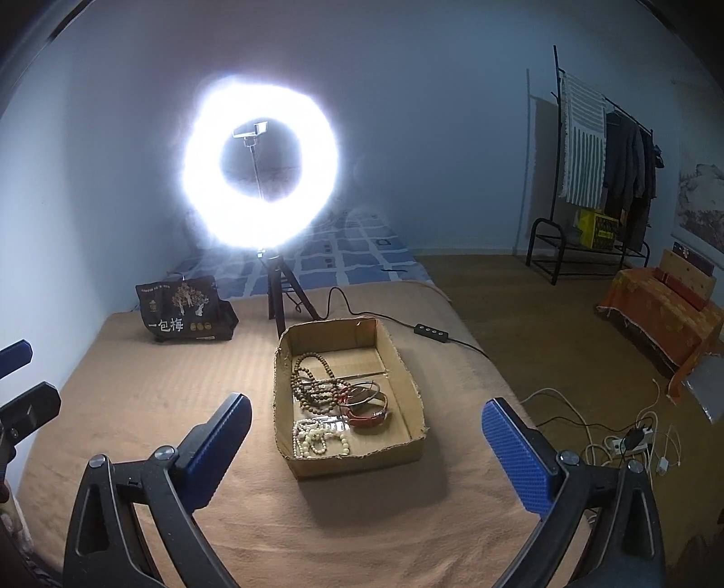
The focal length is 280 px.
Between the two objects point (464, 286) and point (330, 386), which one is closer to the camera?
point (330, 386)

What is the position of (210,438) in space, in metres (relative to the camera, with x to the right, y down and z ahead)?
(-0.052, 0.042, 0.076)

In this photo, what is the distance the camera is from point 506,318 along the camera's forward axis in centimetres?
121.5

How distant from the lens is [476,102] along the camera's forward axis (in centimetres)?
135.6

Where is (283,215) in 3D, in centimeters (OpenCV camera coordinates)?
(-13.6, -16.6, 43.6)

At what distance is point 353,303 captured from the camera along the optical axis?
670 mm

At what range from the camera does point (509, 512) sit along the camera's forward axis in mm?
237

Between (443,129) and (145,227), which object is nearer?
(145,227)

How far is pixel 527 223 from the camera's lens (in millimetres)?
1865

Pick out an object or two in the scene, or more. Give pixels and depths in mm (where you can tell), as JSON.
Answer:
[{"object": "dark snack bag", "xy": [183, 312], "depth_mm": 510}, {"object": "white bead bracelet", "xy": [316, 436]}, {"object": "red-brown bangle", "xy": [372, 418]}, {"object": "clothes rack", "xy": [559, 143], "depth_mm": 1163}, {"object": "shallow cardboard box", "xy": [398, 384], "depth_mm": 399}, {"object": "black tripod", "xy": [280, 294]}]

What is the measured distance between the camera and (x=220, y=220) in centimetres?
43.1

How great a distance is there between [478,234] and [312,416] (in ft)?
6.297

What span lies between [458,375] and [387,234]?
0.935m

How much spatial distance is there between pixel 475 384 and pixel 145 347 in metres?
0.713

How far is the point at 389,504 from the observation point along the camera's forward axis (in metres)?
0.267

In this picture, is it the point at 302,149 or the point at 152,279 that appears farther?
the point at 152,279

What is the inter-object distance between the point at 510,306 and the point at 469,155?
1.070 m

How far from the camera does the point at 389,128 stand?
1437 millimetres
